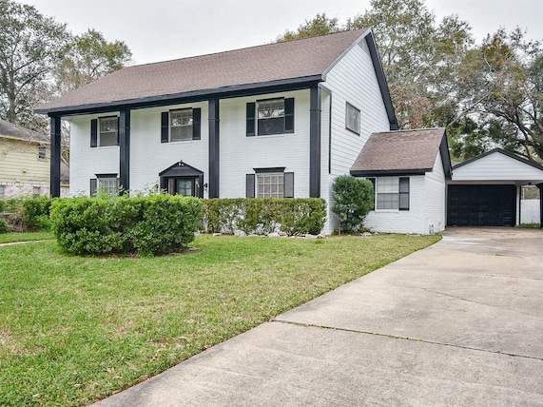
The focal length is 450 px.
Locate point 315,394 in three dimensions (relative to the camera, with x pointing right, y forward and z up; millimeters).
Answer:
(266, 2738, -1164)

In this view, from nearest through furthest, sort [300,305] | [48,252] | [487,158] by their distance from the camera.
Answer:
[300,305], [48,252], [487,158]

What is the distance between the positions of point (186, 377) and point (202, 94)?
1294 cm

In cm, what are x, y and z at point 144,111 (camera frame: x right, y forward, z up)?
(-495, 1726, 357)

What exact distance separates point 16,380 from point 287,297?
119 inches

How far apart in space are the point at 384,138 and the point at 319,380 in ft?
52.0

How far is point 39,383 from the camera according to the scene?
8.99 ft

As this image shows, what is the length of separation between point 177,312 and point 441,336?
2.46 metres

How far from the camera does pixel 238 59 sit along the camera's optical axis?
1777 centimetres

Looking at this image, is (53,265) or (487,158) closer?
(53,265)

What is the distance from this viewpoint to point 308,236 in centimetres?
1272

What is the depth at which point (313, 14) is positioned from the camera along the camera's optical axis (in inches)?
1132

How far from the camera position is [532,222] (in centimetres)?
2397

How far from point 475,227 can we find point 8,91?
111ft

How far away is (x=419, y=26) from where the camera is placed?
28.2 m

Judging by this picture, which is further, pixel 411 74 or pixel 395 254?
pixel 411 74

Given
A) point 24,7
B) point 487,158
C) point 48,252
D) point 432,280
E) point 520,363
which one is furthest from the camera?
point 24,7

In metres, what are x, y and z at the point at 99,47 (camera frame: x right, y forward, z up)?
(-11.96, 30.78, 10.87)

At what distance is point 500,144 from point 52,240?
95.4 feet

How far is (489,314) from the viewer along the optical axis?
4631 millimetres

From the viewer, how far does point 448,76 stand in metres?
26.5

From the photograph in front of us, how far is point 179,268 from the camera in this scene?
686cm

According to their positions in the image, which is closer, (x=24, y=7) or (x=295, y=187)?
(x=295, y=187)
